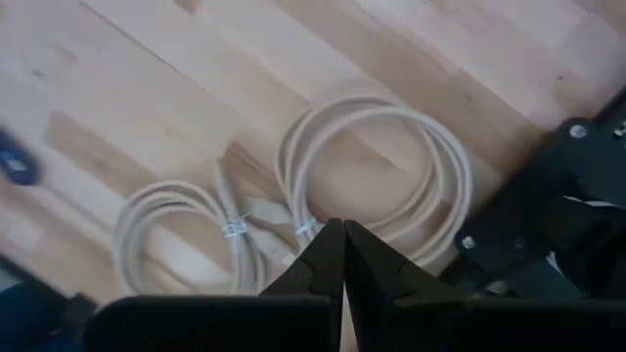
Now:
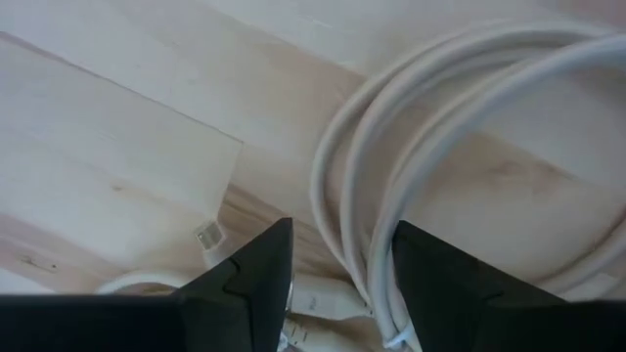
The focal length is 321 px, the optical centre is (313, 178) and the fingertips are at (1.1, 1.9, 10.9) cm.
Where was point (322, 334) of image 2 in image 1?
[264, 233]
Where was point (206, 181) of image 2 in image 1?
[221, 136]
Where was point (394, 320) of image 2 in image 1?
[302, 222]
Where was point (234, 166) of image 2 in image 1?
[235, 132]
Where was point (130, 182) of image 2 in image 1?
[177, 129]
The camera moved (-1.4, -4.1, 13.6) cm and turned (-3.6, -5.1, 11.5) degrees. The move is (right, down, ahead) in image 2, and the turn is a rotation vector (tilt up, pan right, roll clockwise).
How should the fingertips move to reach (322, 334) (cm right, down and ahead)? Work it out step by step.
Same point in image 1: (264, 233)
Lens distortion: small
Corrected for the turn = (264, 233) rotated by (3.6, 5.1, -11.5) degrees = (303, 218)
Parallax in y = 218 - 334 = -116 px
Pixels from centre = 218 - 178 = 40 px
Depth = (focal length * move down - pixels from centre * move ahead) / parallax = (321 * (-4.1) - 40 * 13.6) / (-116) = (-1316.1 - 544) / (-116) = -1860.1 / (-116) = 16.0 cm
Right of the camera = (x - centre x) * depth / focal length = (322 - 313) * 16.0 / 321 = 0.4 cm
Down from the camera = (y - centre y) * depth / focal length = (334 - 178) * 16.0 / 321 = 7.8 cm
Offset = (right, down, depth) - fingertips = (0.4, 7.8, 16.0) - (1.1, 1.9, 10.9) = (-0.7, 5.9, 5.1) cm
Would closing now pinch that exact spot? no
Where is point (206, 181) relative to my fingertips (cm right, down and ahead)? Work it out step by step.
Same point in image 1: (221, 136)
Lens distortion: small
Corrected for the turn = (221, 136) rotated by (3.6, 5.1, -11.5) degrees = (242, 133)
Parallax in y = 133 - 181 = -48 px
Pixels from centre = 133 - 178 = -45 px
Depth = (focal length * move down - pixels from centre * move ahead) / parallax = (321 * (-4.1) - (-45) * 13.6) / (-48) = (-1316.1 - (-612)) / (-48) = -704.1 / (-48) = 14.7 cm
Right of the camera = (x - centre x) * depth / focal length = (206 - 313) * 14.7 / 321 = -4.9 cm
Down from the camera = (y - centre y) * depth / focal length = (181 - 178) * 14.7 / 321 = 0.1 cm
Offset = (right, down, depth) - fingertips = (-4.9, 0.1, 14.7) - (1.1, 1.9, 10.9) = (-6.0, -1.8, 3.8) cm
Would closing now pinch that exact spot? no
